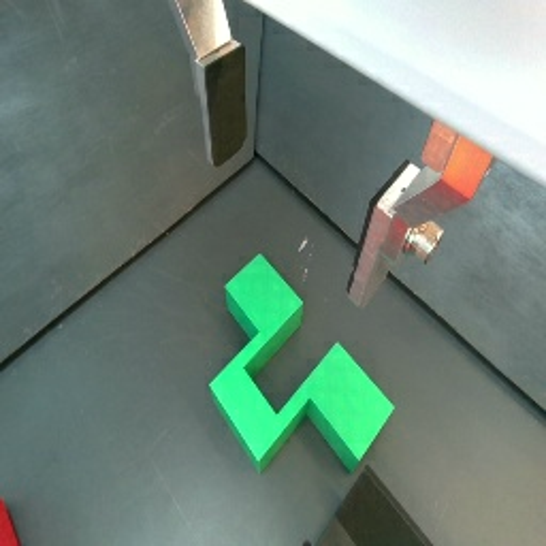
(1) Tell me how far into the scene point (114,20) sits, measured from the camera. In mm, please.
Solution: 339 millimetres
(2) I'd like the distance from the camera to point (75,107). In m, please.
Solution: 0.325 metres
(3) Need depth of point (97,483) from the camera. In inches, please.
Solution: 10.4 inches
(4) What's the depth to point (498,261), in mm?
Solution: 302 millimetres
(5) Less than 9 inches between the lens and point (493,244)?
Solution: no
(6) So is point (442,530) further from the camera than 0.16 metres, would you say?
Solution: yes
